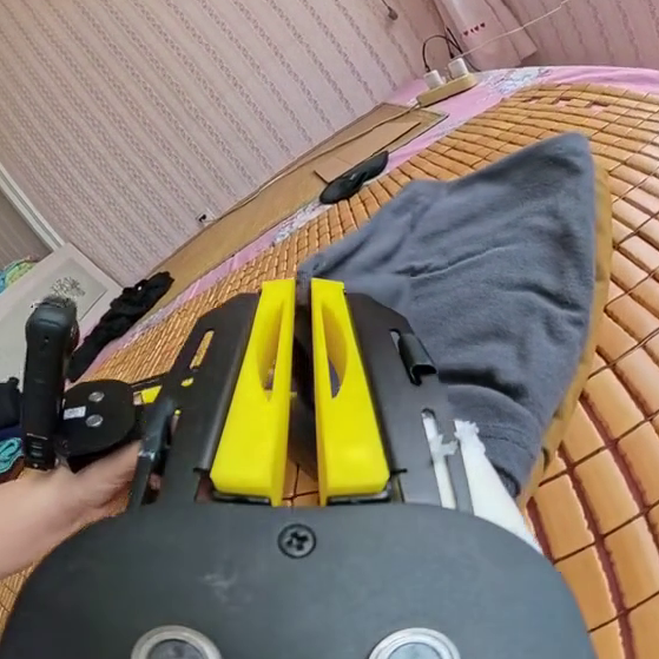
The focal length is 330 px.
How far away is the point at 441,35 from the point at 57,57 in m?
2.050

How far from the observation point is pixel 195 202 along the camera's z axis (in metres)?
1.530

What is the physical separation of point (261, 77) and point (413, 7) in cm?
81.3

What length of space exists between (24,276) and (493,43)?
2.540 m

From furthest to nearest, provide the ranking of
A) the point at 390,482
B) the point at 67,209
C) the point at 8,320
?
the point at 67,209 > the point at 8,320 > the point at 390,482

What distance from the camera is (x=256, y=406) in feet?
0.242

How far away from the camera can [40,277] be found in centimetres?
138.7

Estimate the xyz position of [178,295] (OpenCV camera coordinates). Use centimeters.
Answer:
(-40.0, -8.4, 81.4)

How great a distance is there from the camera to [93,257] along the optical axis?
1.662m

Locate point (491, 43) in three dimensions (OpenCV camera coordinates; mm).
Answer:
(691, -1102, 915)

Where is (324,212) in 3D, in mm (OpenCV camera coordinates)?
(-7, -219, 596)

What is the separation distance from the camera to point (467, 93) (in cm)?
66.7

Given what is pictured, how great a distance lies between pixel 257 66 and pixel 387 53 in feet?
2.026

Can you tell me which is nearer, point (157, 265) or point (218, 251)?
point (218, 251)

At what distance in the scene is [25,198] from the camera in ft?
4.550

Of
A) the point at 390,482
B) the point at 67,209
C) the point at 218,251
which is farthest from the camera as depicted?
the point at 67,209

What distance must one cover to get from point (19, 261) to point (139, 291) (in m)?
1.298

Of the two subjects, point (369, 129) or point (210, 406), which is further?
point (369, 129)

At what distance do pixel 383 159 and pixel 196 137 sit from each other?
122.5 centimetres

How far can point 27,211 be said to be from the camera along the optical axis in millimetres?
1415

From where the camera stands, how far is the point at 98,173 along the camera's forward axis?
4.570 feet

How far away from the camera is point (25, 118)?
44.64 inches

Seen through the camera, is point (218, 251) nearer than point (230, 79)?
Yes
